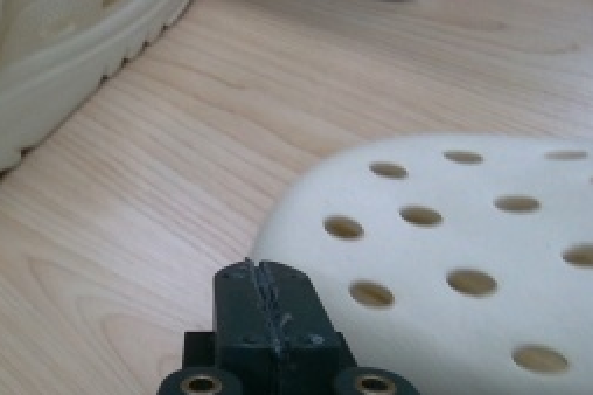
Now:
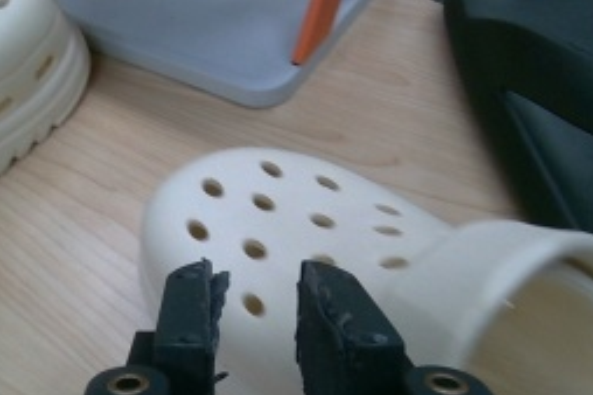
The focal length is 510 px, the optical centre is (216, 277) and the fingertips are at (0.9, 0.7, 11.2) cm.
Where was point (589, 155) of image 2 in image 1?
out of view
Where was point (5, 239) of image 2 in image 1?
[124, 141]
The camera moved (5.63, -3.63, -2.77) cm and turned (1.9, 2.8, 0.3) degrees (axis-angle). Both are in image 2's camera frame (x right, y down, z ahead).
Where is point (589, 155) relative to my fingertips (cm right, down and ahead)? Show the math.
In image 1: out of view, so can't triangulate
Depth by eye ≈ 22.9 cm
Right of the camera ≈ 17.0 cm
Down from the camera ≈ -5.6 cm
From the fingertips = (right, down, depth) - fingertips = (17.0, -5.6, 22.9) - (0.9, 0.7, 11.2) = (16.1, -6.3, 11.7) cm
Between the fingers? no
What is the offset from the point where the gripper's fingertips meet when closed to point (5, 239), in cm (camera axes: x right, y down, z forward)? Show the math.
In image 1: (124, 141)
Lens distortion: small
Corrected for the turn = (124, 141) rotated by (-1.9, -2.8, -0.3) degrees = (98, 158)
Shift in x = 98 - 5 = 93 px
Pixels from centre = 98 - 216 = -118 px
Depth = (focal length * move right - pixels from centre * move ahead) / shift = (510 * 5.63 - (-118) * (-2.77)) / 93 = (2871.3 - 326.86) / 93 = 2544.44 / 93 = 27.4 cm
Right of the camera = (x - centre x) * depth / focal length = (5 - 216) * 27.4 / 510 = -11.3 cm
Down from the camera = (y - centre y) * depth / focal length = (239 - 277) * 27.4 / 510 = -2.0 cm
From the fingertips = (right, down, depth) - fingertips = (-11.3, -2.0, 27.4) - (0.9, 0.7, 11.2) = (-12.2, -2.7, 16.2) cm
Between the fingers? no
